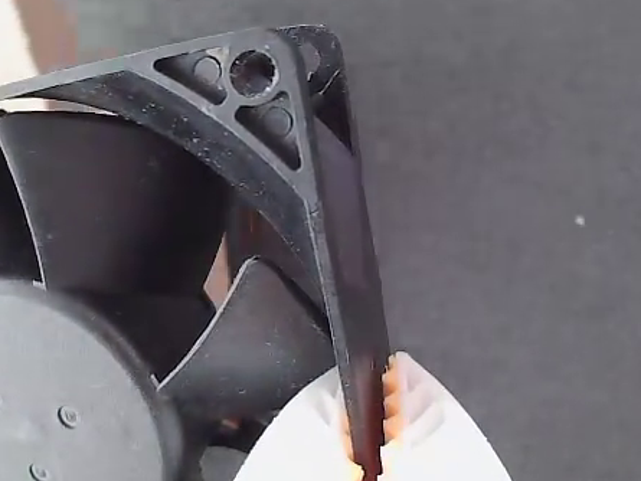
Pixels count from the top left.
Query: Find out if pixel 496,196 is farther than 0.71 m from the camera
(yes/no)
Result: no
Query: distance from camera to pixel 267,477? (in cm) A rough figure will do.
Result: 12
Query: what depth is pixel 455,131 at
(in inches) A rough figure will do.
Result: 14
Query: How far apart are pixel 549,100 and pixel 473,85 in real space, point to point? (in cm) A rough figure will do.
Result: 4
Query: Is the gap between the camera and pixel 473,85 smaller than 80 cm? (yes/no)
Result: yes
